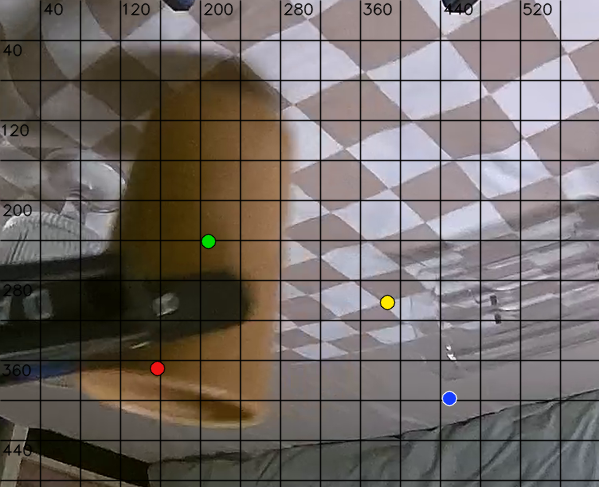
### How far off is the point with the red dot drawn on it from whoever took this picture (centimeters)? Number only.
15.8

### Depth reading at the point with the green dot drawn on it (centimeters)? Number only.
18.3

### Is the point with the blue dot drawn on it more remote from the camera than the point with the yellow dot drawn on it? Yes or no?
yes

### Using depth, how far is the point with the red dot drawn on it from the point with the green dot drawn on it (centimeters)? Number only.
4.4

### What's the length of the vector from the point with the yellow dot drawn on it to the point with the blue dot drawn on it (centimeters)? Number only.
52.0

